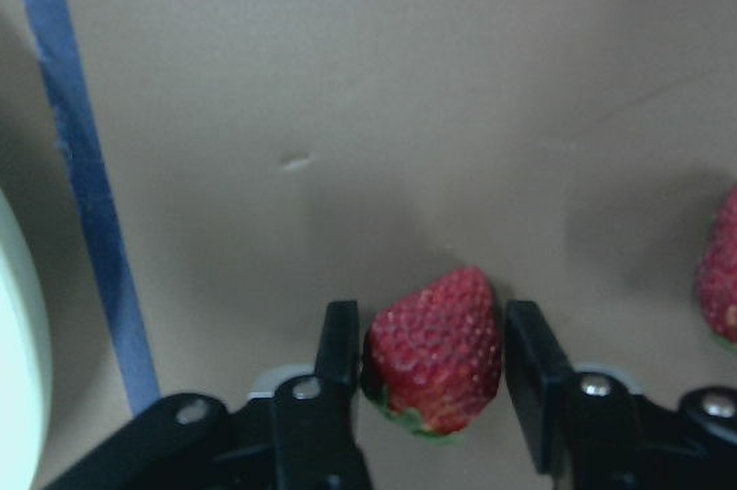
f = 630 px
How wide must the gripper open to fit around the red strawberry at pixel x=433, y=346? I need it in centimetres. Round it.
3 cm
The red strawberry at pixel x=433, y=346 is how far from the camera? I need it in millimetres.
133 mm
